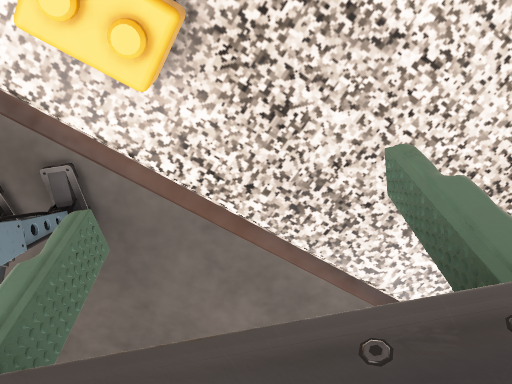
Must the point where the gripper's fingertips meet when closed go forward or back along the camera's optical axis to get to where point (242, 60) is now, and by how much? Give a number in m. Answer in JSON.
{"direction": "forward", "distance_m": 0.147}

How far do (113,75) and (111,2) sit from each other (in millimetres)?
44

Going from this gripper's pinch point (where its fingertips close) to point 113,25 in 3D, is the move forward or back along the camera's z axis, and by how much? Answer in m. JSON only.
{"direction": "forward", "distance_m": 0.090}

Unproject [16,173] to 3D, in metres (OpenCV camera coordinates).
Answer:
(-0.678, -0.052, 1.133)

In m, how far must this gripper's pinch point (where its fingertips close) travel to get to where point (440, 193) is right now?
0.07

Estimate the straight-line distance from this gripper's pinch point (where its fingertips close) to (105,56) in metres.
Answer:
0.17

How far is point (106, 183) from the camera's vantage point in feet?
3.80

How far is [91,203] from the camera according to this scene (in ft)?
3.89

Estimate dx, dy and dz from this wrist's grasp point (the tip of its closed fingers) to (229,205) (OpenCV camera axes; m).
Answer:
(-0.017, 0.009, 0.205)

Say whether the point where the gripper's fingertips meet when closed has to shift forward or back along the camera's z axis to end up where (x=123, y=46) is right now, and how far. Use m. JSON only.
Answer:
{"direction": "forward", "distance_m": 0.094}

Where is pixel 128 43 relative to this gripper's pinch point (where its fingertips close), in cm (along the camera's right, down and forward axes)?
(-7.2, -9.5, 9.4)

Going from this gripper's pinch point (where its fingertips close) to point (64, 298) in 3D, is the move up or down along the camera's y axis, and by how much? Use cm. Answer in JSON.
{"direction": "down", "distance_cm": 2.9}

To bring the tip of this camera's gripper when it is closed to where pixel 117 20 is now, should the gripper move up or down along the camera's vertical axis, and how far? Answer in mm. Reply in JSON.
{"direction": "up", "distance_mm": 107}

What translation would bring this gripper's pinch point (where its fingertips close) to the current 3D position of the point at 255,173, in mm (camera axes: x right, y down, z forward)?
(6, -19, 191)

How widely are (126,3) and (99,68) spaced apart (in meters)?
0.04

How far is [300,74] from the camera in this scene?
30.6 centimetres

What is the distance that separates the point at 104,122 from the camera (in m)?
0.32

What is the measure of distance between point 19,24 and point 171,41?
9.2cm

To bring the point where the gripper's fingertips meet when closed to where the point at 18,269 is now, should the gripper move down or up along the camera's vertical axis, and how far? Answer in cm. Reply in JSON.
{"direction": "down", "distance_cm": 2.0}

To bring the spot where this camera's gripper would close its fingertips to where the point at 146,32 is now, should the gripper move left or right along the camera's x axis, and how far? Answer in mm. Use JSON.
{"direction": "left", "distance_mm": 63}
